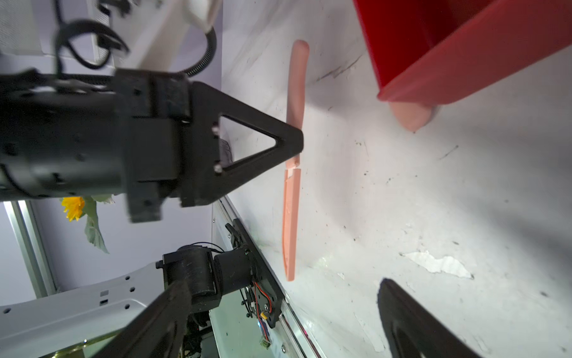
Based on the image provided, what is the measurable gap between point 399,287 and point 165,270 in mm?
333

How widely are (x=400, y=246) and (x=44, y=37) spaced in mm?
603

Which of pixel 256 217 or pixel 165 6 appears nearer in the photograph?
pixel 165 6

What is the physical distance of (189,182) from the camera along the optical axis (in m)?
0.125

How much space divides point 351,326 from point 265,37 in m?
0.336

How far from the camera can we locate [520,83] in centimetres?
10.0

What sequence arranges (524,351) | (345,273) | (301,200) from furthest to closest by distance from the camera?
1. (301,200)
2. (345,273)
3. (524,351)

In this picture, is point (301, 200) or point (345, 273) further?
point (301, 200)

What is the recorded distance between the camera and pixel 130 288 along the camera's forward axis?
29.0 centimetres

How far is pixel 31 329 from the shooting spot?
242mm

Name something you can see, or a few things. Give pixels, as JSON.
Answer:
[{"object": "held knife", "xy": [292, 195]}]

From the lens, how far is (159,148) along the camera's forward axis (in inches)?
4.20

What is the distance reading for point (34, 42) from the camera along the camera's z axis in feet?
1.051

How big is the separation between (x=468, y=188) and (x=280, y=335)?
316 millimetres

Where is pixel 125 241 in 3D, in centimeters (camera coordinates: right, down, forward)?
(-43.5, 15.7, 57.2)

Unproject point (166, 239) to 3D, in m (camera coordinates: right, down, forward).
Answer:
(-0.355, 0.165, 0.628)

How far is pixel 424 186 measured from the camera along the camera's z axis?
139mm

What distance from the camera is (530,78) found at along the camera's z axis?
0.097m
